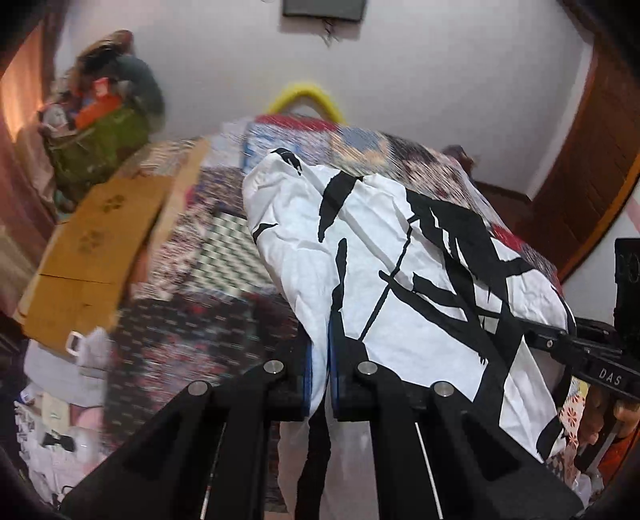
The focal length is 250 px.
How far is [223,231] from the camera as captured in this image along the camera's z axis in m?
0.43

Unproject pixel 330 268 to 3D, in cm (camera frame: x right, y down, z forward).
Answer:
(0.5, 0.5, 12.6)

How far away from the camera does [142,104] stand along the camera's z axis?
911 millimetres

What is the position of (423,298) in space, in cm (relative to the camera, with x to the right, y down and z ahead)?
(6.7, 2.6, 14.9)

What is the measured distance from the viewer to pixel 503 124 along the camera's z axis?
4.057 feet

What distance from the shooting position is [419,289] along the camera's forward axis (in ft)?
0.49

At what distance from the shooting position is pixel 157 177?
22.12 inches

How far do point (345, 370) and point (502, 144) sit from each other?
2120mm

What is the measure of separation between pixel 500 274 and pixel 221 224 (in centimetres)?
43.4

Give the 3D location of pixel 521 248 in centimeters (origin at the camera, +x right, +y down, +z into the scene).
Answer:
(38.8, -1.9, 36.0)

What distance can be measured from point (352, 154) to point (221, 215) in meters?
0.37

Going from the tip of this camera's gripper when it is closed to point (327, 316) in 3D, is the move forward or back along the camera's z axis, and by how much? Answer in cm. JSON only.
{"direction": "back", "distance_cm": 2.3}

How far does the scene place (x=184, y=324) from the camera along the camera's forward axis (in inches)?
10.29

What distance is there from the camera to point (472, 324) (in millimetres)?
142

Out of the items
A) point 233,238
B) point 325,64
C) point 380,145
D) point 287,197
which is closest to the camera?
point 287,197

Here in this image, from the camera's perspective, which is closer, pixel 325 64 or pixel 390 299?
pixel 390 299

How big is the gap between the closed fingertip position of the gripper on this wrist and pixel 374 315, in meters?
0.03

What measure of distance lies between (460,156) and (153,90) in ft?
5.26

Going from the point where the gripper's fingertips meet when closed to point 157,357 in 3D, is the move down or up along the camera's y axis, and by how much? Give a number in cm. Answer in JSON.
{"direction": "down", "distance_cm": 8.0}

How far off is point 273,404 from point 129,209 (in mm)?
636

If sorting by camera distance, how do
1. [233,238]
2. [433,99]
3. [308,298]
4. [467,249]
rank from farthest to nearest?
[433,99] > [233,238] > [467,249] > [308,298]

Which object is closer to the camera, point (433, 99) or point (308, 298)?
point (308, 298)

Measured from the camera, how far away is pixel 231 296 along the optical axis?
308 millimetres

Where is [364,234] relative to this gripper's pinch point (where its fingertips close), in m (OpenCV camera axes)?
(0.028, -0.050, 0.026)

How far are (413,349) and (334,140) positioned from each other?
618 millimetres

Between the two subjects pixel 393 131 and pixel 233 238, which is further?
pixel 393 131

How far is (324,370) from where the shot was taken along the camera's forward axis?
0.09 meters
